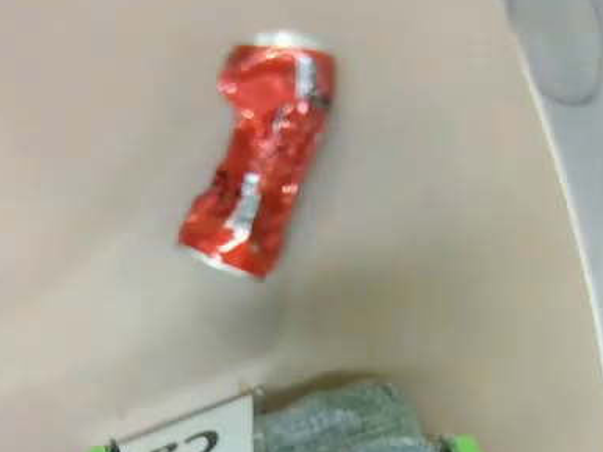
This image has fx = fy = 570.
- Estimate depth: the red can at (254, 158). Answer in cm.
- 28.3 cm
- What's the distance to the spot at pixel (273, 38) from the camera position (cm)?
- 32.3 cm
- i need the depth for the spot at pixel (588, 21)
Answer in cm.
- 115.7 cm
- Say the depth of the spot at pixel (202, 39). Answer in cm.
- 32.2 cm
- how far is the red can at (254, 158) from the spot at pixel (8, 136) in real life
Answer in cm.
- 16.3 cm
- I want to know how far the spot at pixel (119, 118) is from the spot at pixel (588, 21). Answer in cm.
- 121.4 cm
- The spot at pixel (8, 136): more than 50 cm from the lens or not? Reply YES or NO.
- NO
